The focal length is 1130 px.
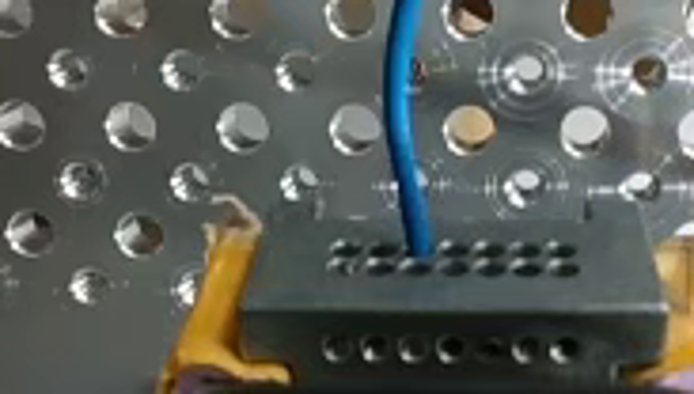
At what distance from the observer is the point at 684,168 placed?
19.2 cm

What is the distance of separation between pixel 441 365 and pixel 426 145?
0.286 feet

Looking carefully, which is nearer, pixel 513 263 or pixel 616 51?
pixel 513 263

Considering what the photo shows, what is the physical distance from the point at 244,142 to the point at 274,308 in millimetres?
92

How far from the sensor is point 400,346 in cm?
11.5

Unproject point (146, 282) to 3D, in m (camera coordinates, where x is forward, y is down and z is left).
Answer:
(0.213, 0.016, 0.037)

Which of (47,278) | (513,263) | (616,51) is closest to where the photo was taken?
(513,263)

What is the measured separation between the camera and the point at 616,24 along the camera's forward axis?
188 millimetres

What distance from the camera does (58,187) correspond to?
0.211 metres

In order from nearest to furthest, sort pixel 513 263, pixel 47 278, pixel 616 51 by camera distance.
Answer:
pixel 513 263 < pixel 616 51 < pixel 47 278

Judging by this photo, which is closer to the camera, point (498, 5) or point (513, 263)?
point (513, 263)

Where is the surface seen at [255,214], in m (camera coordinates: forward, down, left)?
(0.206, 0.003, 0.016)

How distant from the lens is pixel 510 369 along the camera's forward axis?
0.375 ft

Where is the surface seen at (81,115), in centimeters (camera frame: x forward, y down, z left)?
(20.6, -1.4, 4.7)

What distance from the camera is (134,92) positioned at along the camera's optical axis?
204 mm

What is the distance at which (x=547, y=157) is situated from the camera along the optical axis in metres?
0.195

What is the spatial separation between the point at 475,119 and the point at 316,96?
28 mm

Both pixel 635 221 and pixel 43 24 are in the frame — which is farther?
pixel 43 24

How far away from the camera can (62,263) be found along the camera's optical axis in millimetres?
214

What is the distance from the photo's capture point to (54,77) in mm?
205

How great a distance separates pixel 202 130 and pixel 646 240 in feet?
0.337

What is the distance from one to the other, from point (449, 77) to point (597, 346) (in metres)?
0.090
